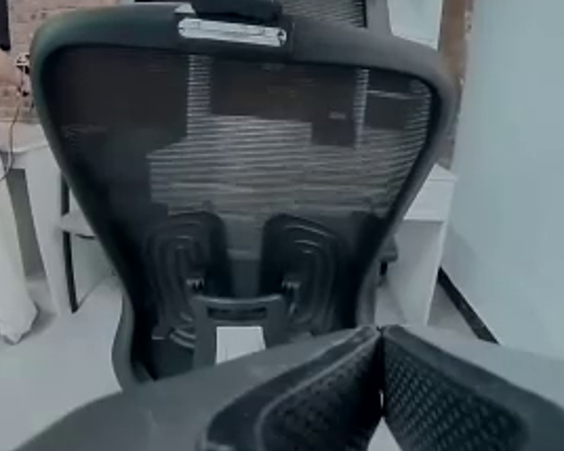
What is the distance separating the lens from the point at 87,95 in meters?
0.32

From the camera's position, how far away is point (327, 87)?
0.33m

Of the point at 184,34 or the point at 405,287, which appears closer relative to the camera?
the point at 184,34

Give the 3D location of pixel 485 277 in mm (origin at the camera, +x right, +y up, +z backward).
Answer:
(902, -268, -1267)

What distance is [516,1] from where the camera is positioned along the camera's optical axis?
0.89 m

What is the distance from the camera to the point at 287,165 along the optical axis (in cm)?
39.8

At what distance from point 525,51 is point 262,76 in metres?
1.24

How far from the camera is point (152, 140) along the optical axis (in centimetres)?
37.0

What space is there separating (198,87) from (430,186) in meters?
0.86

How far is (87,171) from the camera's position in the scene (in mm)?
386

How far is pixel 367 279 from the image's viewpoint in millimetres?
506

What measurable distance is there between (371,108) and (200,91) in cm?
19.3

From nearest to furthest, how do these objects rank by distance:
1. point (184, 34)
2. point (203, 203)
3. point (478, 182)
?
point (184, 34), point (203, 203), point (478, 182)

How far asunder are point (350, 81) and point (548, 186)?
3.265ft

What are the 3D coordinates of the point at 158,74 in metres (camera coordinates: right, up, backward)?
(-0.133, 0.148, -0.310)

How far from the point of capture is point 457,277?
4.955 feet

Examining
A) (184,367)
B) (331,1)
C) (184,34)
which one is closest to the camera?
(184,34)

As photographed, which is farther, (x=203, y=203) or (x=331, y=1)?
(x=203, y=203)

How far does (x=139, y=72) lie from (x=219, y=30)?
0.10 metres

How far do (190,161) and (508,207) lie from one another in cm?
123.9

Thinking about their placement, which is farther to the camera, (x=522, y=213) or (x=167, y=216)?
(x=522, y=213)

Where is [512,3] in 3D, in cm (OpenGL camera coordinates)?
(94.8, 95.4, -91.8)

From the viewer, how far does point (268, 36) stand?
25.6 centimetres
